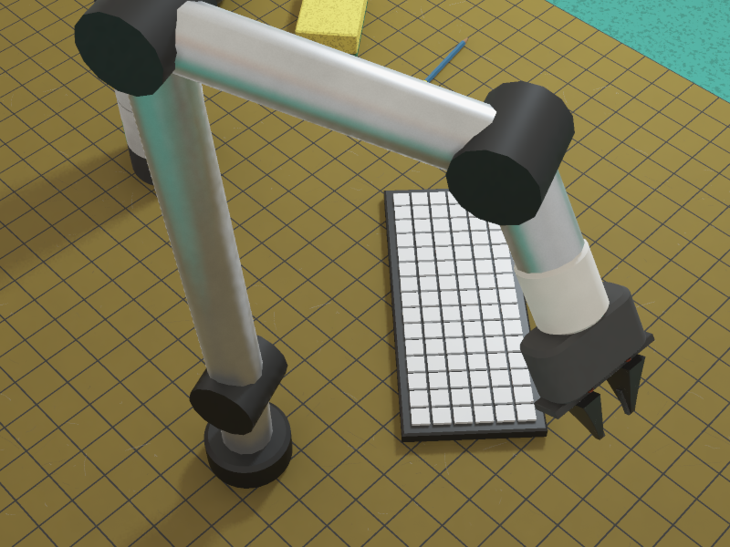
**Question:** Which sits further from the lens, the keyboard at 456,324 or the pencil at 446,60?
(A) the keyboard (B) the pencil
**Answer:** (B)

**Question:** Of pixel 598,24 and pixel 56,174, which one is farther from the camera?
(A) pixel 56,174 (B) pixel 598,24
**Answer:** (B)

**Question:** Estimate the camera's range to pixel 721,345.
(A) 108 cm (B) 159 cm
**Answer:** (A)

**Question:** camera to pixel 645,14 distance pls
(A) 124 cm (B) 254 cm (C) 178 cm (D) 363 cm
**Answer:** (B)

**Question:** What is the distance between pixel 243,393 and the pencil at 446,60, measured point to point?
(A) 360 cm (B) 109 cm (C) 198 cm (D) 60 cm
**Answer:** (D)

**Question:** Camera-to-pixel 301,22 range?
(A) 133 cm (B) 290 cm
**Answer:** (A)

